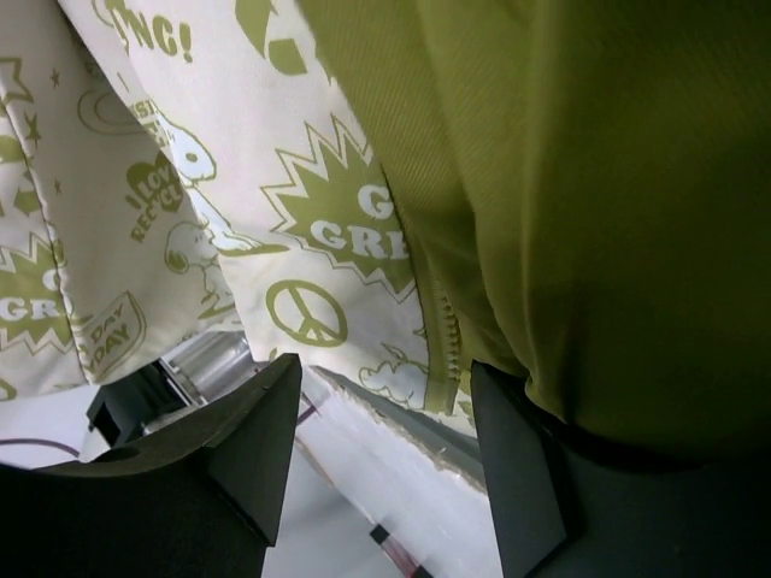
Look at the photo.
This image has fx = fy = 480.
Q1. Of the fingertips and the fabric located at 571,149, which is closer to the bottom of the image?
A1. The fingertips are closer to the bottom edge than the fabric located at 571,149.

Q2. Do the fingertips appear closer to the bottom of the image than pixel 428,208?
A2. Yes.

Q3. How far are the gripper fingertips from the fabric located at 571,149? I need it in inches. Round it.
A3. About 4in straight-line.

